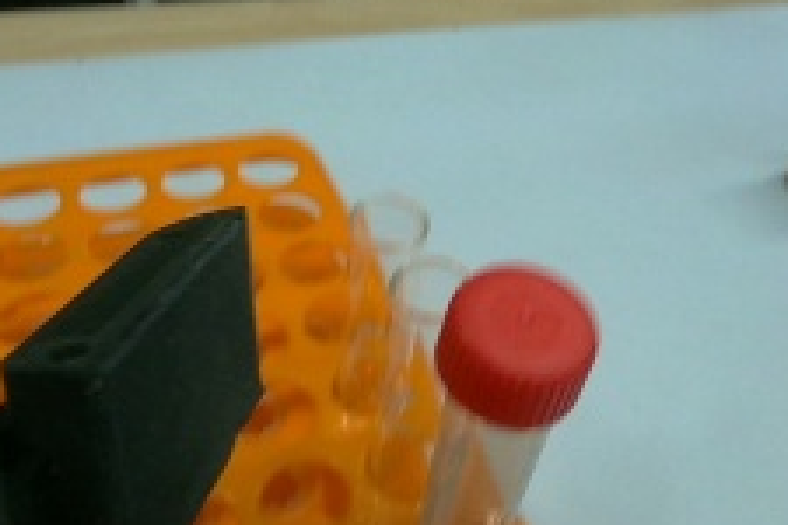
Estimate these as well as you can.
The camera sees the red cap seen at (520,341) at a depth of 9.5 centimeters.
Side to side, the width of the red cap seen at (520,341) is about 1.9 centimeters.
